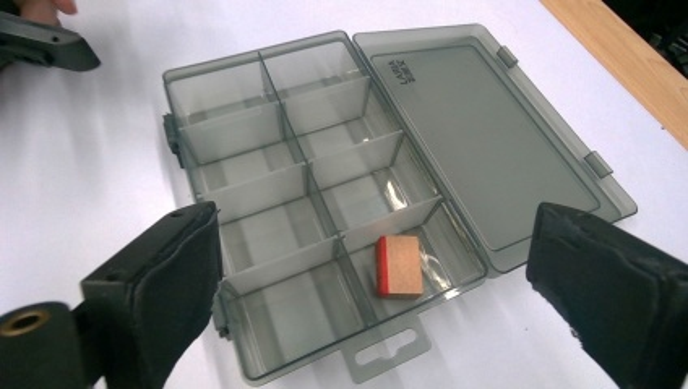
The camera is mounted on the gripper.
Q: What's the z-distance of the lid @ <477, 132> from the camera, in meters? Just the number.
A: 0.269
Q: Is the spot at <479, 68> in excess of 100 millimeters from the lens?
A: yes
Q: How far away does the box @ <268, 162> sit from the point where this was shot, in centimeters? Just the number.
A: 25.1
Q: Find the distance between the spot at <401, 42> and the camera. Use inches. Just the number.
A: 11.2
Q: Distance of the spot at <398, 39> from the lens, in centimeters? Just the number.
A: 28.4
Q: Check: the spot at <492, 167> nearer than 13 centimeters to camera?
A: no
